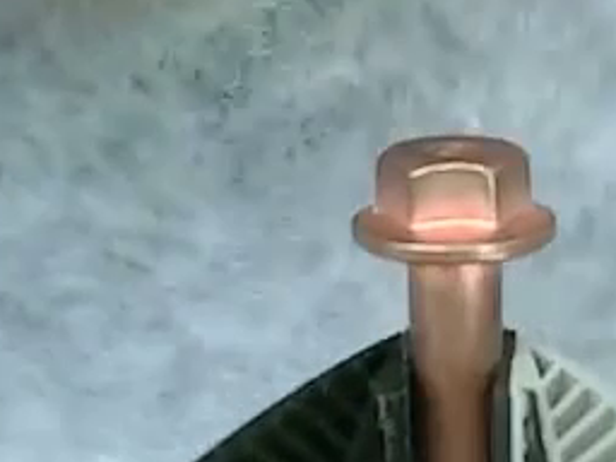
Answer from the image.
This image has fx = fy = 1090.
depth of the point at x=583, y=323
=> roughly 14.3 centimeters
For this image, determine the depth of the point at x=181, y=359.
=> roughly 15.4 centimeters
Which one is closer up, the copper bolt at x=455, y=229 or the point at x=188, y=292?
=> the copper bolt at x=455, y=229
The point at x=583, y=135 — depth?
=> roughly 13.3 centimeters
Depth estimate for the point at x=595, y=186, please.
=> roughly 13.5 centimeters
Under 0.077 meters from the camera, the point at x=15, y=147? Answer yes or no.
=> no
